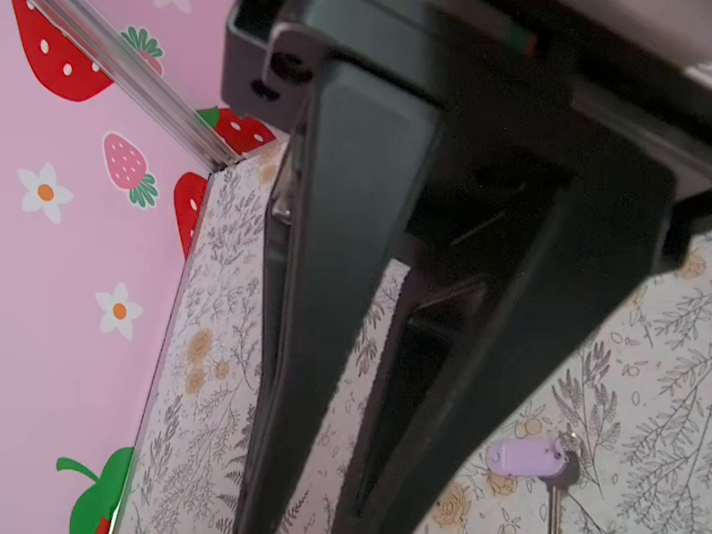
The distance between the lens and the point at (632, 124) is 10.8 cm.
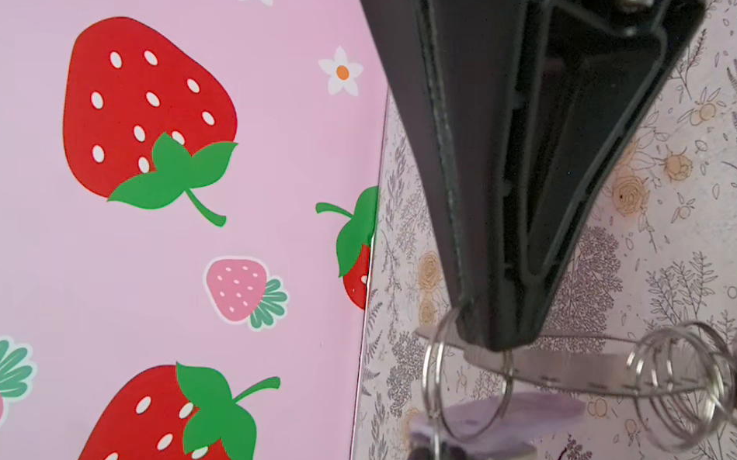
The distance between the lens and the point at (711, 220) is 30.4 cm.
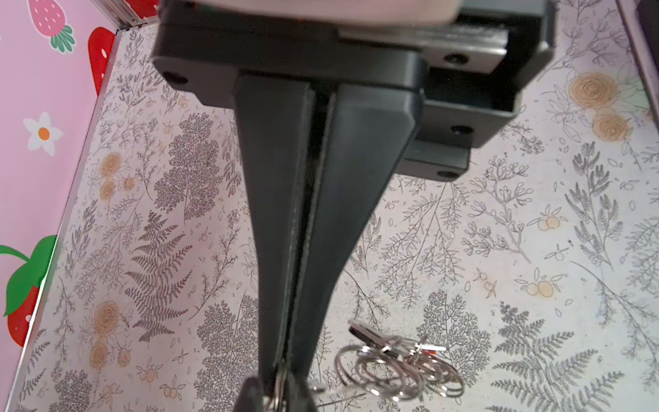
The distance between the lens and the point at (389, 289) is 39.6 cm.
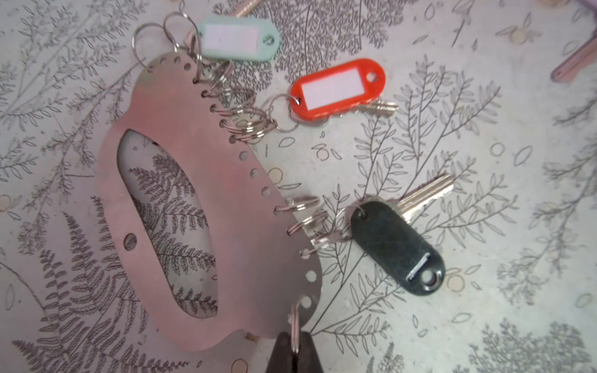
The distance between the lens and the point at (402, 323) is 11.9 cm.
